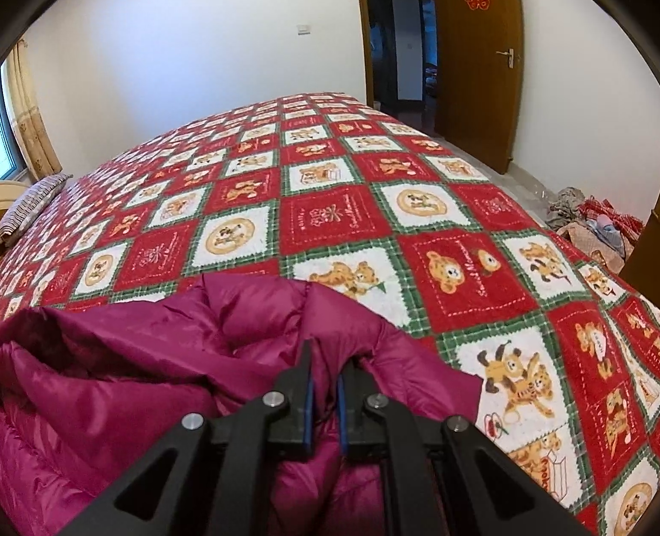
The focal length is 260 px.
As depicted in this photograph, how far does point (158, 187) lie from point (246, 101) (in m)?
1.639

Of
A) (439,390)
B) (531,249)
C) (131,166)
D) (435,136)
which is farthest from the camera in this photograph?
(435,136)

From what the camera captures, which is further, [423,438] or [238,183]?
[238,183]

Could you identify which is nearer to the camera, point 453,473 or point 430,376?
point 453,473

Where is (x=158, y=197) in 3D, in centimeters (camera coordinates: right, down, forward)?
(-27.1, -11.7, 33.9)

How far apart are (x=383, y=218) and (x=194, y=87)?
197.2 centimetres

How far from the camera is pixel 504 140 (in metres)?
1.444

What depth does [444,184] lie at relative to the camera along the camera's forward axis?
27.6 centimetres

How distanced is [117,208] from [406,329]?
0.488m

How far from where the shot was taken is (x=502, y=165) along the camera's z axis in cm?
155.8

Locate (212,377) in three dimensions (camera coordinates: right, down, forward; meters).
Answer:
(-0.052, 0.048, 0.100)

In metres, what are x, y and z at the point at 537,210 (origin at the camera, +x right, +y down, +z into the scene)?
(1.288, -0.378, 1.217)

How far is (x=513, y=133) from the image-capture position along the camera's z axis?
1371 mm

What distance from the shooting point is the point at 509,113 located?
4.190 feet

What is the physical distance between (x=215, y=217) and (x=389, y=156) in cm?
24.2

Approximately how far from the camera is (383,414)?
0.065m

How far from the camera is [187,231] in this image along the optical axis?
0.842 feet

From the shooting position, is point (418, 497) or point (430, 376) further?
point (430, 376)

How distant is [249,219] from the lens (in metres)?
0.255

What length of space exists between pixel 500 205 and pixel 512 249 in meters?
0.079

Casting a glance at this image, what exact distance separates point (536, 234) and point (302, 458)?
27.8 cm

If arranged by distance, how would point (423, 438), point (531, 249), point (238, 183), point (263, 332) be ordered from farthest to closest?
point (238, 183) → point (531, 249) → point (263, 332) → point (423, 438)

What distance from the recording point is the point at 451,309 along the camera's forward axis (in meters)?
0.159
